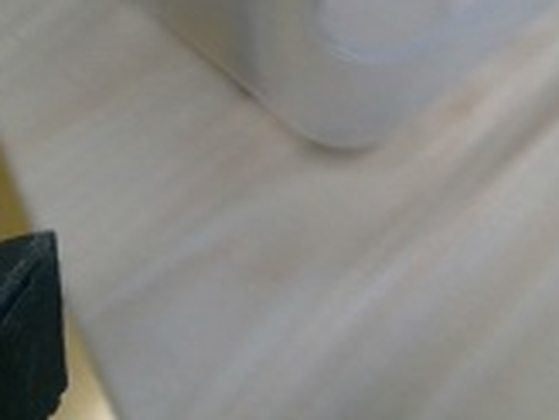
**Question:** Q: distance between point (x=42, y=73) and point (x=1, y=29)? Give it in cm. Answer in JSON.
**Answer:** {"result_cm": 2.6}

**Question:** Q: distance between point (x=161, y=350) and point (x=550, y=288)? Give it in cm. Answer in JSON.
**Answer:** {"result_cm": 10.4}

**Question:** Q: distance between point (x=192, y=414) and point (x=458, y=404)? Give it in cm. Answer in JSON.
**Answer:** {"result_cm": 6.5}

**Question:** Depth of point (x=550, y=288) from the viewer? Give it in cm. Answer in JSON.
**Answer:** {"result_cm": 19.7}

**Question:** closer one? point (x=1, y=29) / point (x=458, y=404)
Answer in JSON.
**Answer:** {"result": "point (x=458, y=404)"}

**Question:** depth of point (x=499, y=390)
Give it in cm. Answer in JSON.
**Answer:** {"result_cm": 18.3}

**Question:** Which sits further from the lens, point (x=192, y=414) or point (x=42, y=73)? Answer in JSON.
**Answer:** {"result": "point (x=42, y=73)"}

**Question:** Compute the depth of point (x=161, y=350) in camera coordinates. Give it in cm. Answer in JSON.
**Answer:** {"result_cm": 18.9}

